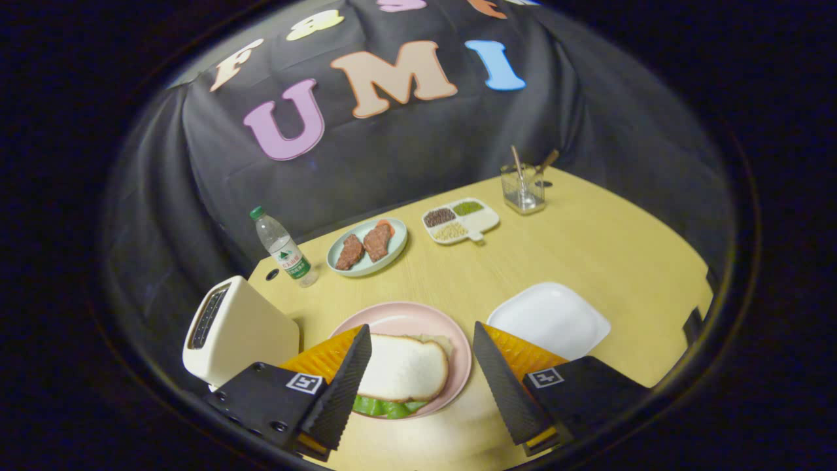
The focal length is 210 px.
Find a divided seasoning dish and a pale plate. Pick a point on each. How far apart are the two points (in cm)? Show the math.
Divided seasoning dish: pixel (458, 221), depth ≈ 46.4 cm
Pale plate: pixel (364, 267), depth ≈ 43.6 cm
Difference in the image plane ≈ 22.9 cm
Depth difference = 46.4 - 43.6 = 2.8 cm
Straight-line distance = sqrt(difference in the image plane^2 + depth difference^2) = sqrt(22.9^2 + 2.8^2) = 23.1 cm
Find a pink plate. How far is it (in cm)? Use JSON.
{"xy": [399, 318], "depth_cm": 28.9}
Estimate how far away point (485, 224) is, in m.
0.428
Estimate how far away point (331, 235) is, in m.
0.658
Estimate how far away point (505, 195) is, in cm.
47.8
